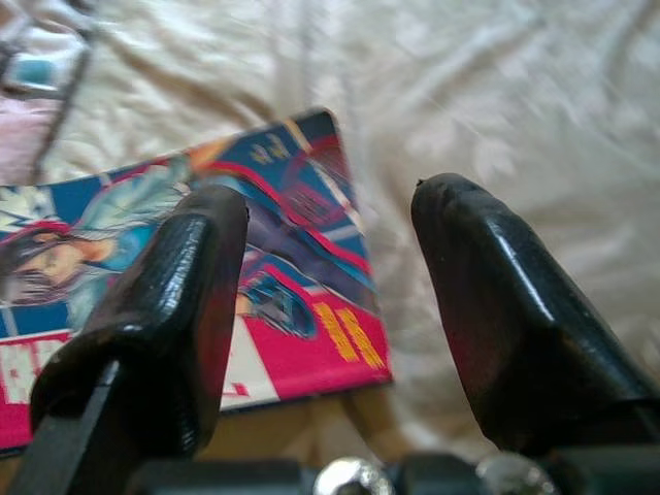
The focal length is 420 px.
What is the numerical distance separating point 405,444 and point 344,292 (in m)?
0.07

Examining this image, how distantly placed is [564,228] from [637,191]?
0.05m

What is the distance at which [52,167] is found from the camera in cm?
27.1

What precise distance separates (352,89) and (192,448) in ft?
0.84

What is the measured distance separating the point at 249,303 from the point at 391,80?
0.18 m

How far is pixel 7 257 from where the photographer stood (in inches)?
8.82

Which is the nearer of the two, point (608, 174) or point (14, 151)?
point (608, 174)

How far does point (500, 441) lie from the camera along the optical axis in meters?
0.07

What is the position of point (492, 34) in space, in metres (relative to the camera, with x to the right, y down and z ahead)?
(0.121, -0.151, 0.293)

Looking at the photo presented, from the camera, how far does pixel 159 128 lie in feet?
0.93

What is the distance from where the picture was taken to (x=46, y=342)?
19.8 cm

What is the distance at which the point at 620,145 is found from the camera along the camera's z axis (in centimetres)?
22.9

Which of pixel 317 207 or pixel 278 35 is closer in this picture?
pixel 317 207

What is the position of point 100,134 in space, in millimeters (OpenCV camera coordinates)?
(-158, -76, 285)

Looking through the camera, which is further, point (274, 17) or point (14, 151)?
point (274, 17)

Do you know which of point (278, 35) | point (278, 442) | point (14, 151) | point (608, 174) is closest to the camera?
point (278, 442)

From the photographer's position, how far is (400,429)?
7.15 inches

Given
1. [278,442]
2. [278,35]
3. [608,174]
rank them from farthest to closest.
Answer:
[278,35] → [608,174] → [278,442]

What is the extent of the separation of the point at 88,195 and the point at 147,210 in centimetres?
4.3

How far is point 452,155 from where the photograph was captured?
0.24 meters

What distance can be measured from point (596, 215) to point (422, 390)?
12.8 cm

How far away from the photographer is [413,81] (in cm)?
27.7

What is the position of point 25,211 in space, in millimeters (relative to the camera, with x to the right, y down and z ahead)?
(-177, -18, 240)
